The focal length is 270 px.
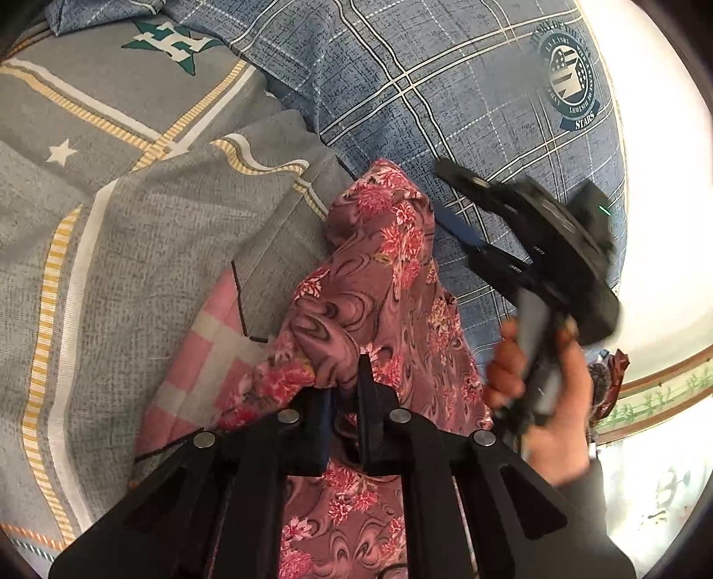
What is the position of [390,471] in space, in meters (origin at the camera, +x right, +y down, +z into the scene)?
(0.013, 0.052, 0.068)

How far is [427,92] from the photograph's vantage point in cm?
20.2

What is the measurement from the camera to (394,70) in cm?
18.8

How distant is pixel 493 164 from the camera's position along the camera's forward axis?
0.253m

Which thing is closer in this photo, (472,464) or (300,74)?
(472,464)

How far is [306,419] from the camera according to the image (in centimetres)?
8.5

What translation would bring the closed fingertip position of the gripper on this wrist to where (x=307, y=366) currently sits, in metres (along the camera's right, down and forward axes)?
(-0.015, -0.007, -0.028)

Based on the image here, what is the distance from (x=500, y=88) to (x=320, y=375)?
0.303 meters

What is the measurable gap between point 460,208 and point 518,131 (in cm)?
12.1

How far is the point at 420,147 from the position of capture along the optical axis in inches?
9.70

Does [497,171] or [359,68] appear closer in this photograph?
[359,68]

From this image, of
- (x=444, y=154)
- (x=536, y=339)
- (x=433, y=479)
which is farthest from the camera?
(x=444, y=154)

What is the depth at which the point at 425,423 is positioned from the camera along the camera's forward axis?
7.8 centimetres

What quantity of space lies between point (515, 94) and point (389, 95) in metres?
0.139

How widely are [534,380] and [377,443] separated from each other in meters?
0.136

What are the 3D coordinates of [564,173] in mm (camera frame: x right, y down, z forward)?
(281, -158, 246)

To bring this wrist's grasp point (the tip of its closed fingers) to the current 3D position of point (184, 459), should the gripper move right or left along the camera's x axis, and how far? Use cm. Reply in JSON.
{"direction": "left", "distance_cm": 4.5}

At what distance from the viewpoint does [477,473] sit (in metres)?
0.057

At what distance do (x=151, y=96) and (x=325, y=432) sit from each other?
0.591 ft

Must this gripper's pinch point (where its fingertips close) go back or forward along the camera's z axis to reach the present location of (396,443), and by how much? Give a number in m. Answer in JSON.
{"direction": "back", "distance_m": 0.056}

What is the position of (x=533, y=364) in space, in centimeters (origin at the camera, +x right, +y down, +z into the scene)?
(12.5, 4.7, 15.0)

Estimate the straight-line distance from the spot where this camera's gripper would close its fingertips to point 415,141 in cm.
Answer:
23.1

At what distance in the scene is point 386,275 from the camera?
14.1cm

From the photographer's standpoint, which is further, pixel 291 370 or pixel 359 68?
pixel 359 68

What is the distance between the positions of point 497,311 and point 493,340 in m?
0.085

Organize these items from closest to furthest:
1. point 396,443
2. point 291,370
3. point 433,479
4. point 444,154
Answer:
point 433,479 → point 396,443 → point 291,370 → point 444,154

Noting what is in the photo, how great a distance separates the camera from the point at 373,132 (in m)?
0.237
